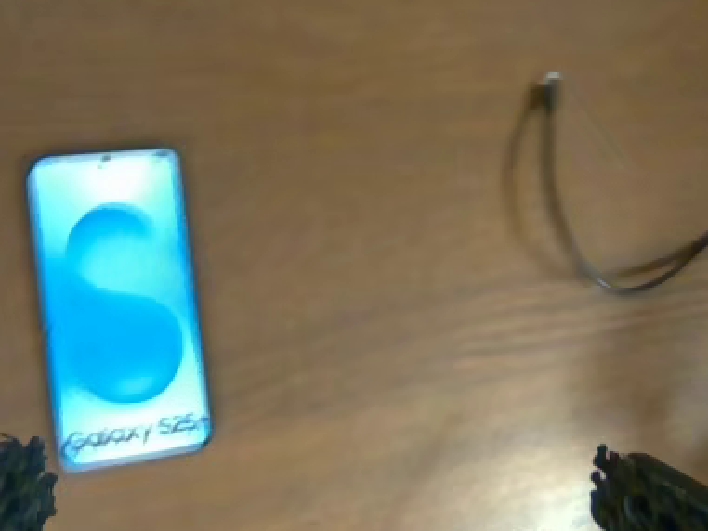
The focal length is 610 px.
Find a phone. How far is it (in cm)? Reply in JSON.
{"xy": [104, 197], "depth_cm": 31.3}
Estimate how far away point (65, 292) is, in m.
0.30
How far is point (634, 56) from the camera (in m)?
0.40
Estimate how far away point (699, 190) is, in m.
0.41
